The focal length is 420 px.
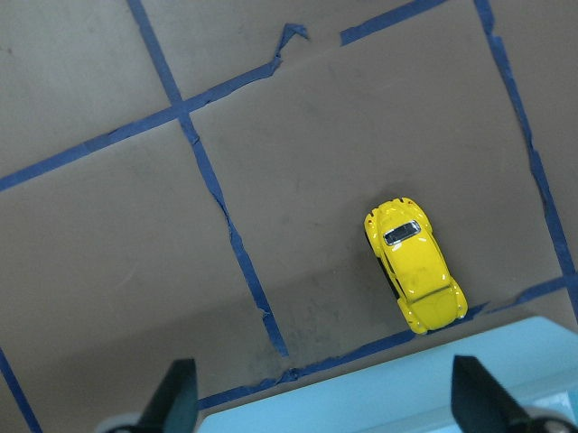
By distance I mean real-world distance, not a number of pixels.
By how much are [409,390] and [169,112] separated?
27.7 centimetres

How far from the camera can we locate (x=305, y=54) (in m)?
0.32

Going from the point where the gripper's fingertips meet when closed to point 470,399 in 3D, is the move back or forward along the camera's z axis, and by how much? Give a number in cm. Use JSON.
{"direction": "back", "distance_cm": 3.0}

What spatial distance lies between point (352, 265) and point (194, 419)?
8.46 inches

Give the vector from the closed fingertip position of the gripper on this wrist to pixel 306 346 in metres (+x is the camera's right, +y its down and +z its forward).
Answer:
(-0.001, 0.052, 0.192)

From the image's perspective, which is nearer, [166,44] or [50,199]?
[166,44]

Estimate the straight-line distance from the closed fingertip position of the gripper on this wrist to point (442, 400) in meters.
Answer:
0.15

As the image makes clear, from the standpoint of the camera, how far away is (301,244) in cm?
34.0

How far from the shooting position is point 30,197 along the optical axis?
1.146 ft

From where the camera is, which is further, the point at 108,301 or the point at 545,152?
the point at 108,301

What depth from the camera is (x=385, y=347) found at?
0.35m

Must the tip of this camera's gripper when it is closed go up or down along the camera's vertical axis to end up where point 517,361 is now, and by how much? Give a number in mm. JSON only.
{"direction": "down", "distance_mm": 40}

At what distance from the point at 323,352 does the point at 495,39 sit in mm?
279

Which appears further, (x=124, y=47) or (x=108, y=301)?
(x=108, y=301)

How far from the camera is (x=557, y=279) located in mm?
330

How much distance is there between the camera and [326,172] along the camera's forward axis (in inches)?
13.02

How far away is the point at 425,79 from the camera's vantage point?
315 millimetres

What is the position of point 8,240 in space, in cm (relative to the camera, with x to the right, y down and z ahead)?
(-24.5, 2.3, 35.6)

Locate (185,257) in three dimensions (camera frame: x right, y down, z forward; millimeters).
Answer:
(-91, 37, 348)

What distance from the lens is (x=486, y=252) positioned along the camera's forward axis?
1.088 ft

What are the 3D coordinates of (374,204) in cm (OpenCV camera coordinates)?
(6.4, -0.7, 33.2)

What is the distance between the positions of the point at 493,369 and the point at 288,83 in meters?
0.25

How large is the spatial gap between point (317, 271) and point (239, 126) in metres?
0.13

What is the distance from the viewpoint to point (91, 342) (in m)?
0.36

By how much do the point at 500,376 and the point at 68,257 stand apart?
1.129 feet
